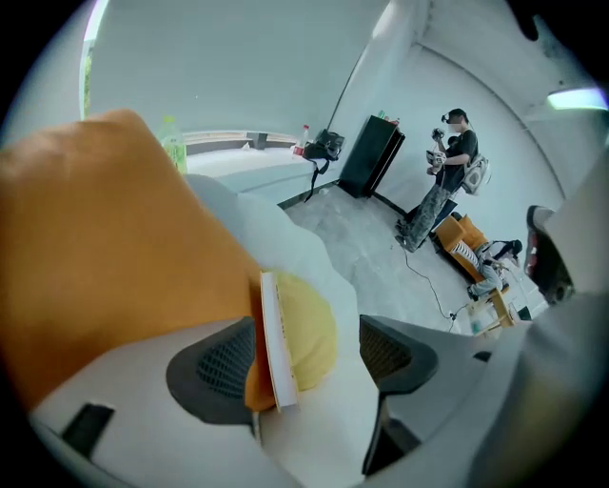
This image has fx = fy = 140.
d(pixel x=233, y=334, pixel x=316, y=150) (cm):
127.3
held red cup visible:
no
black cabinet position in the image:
x=372, y=157
